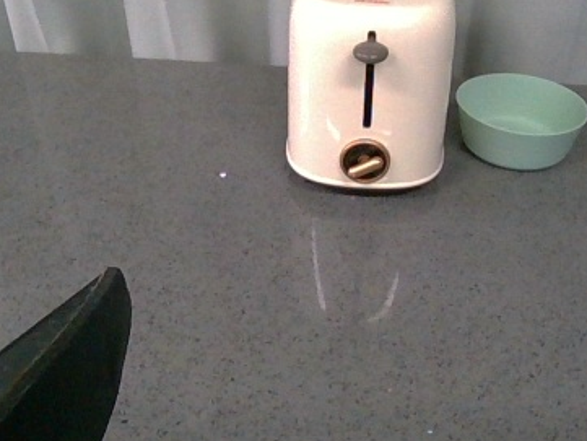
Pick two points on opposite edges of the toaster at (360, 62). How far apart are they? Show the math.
Real size: about 12.3 cm
Edge pixels: (288, 60), (450, 66)
Size in the image = sqrt((450 - 288)^2 + (66 - 60)^2) = 162 px
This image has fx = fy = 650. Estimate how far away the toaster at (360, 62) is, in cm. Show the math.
Distance = focal length * real size / size in the image = 650 * 12.3 / 162 = 49.4 cm
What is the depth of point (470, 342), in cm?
41.1
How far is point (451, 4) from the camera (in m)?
0.484
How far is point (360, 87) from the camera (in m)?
0.479
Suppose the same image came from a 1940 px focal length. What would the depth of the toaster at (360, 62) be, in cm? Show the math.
Distance = focal length * real size / size in the image = 1940 * 12.3 / 162 = 147.3 cm
